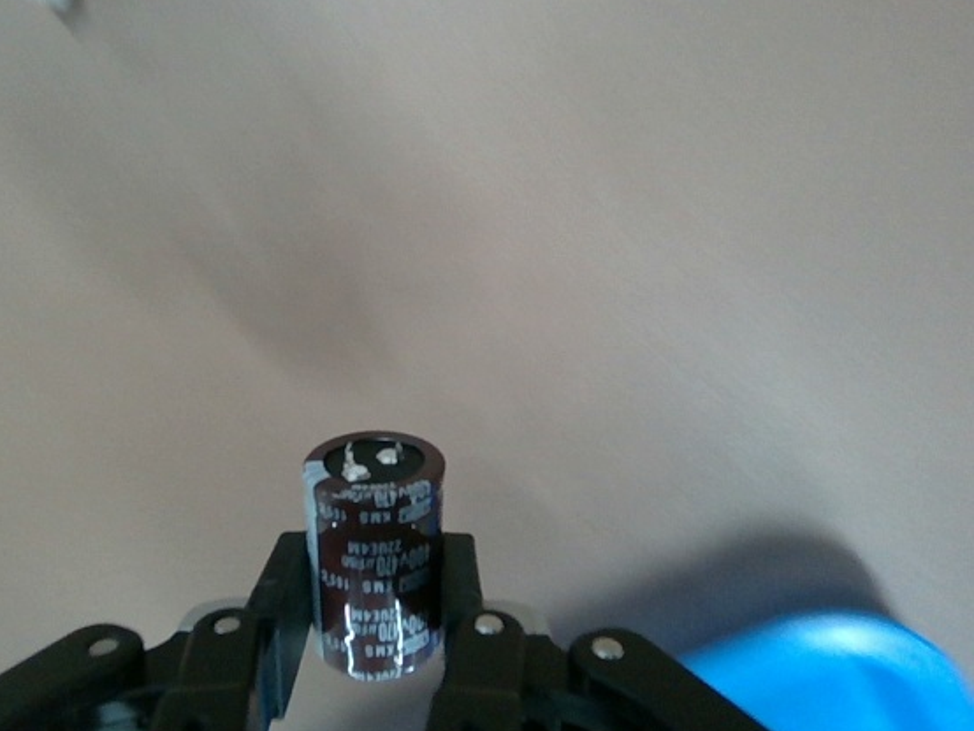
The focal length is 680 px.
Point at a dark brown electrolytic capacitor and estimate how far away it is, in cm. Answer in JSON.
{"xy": [373, 554], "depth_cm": 13.7}
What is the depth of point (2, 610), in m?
0.29
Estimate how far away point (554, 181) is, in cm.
21.7
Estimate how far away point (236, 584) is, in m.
0.27
